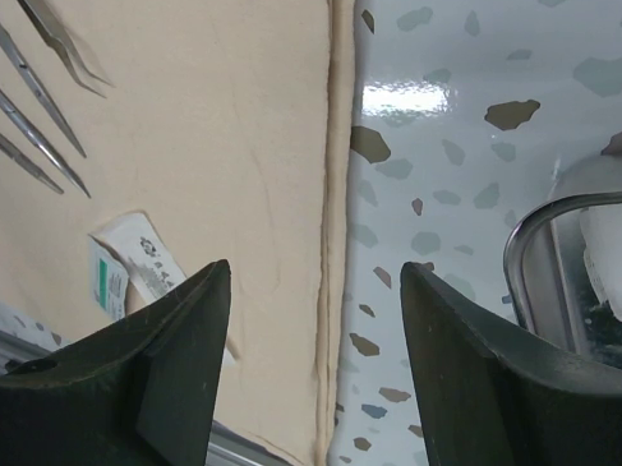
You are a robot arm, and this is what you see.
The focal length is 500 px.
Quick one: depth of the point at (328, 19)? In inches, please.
7.5 inches

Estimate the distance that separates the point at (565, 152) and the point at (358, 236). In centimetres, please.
10.3 centimetres

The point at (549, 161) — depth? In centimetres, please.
18.4 centimetres

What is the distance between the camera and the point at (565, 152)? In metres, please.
0.180 metres

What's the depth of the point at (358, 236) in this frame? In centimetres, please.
24.9 centimetres

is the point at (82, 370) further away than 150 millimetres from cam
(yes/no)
No

